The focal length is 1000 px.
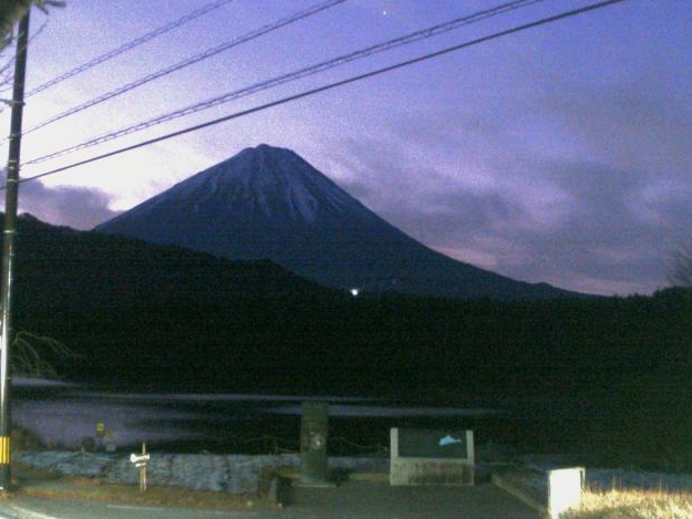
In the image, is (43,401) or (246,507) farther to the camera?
(43,401)

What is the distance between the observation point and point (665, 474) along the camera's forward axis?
26824 millimetres

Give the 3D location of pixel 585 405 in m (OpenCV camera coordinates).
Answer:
(16.83, 10.28, 70.30)

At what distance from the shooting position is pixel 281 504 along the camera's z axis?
54.6 feet

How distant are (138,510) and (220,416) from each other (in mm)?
41127

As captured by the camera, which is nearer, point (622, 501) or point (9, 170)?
point (622, 501)

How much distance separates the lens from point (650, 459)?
33.0 m

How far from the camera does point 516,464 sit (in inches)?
1096

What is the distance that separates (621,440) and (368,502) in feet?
109

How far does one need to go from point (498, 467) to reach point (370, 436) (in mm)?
23142

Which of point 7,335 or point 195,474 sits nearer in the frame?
point 7,335

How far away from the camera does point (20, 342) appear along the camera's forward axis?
91.7ft

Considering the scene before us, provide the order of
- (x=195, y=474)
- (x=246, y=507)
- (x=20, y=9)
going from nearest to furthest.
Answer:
(x=20, y=9) → (x=246, y=507) → (x=195, y=474)

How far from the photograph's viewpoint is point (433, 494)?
18.8 metres

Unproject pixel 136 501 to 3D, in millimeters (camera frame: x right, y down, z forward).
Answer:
(-3507, 4064, 16763)

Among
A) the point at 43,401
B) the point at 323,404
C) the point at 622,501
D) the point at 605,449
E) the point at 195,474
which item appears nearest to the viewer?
the point at 622,501

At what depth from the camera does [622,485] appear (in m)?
21.4

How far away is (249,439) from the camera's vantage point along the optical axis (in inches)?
1720

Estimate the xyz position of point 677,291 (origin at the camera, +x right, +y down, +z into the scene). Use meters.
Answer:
(19.50, 1.89, 58.85)

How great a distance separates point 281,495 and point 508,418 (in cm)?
4390

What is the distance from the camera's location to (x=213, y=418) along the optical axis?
5506 centimetres

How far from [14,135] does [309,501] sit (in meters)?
8.37

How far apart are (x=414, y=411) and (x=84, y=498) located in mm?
47048
